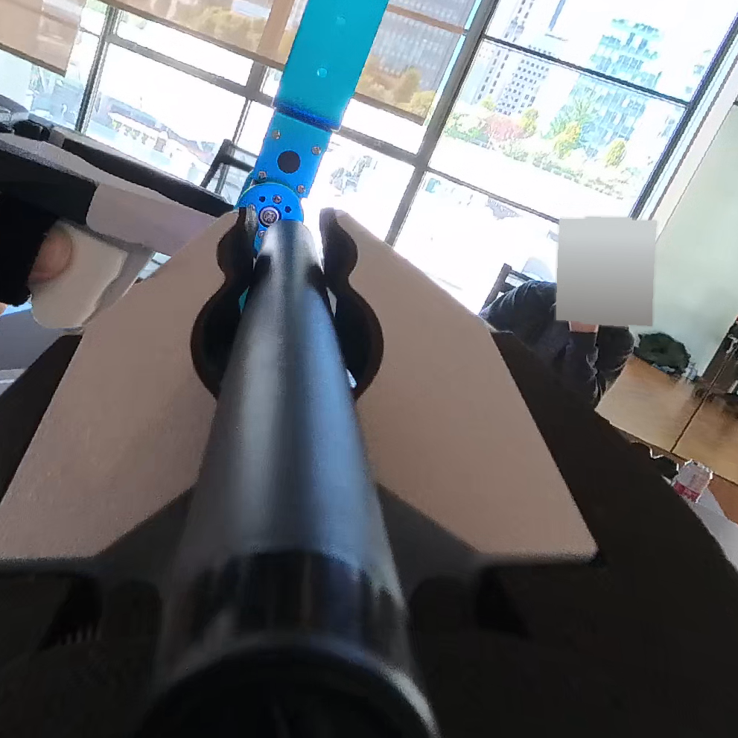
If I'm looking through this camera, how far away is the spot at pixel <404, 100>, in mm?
3419 mm
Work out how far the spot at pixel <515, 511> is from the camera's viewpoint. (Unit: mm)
74 mm
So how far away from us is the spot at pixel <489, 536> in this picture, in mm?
72 mm
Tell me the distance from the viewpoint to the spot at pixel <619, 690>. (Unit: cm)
5.9 cm
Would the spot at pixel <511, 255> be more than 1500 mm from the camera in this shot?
yes
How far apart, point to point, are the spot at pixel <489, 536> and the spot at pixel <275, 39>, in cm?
403.6 cm
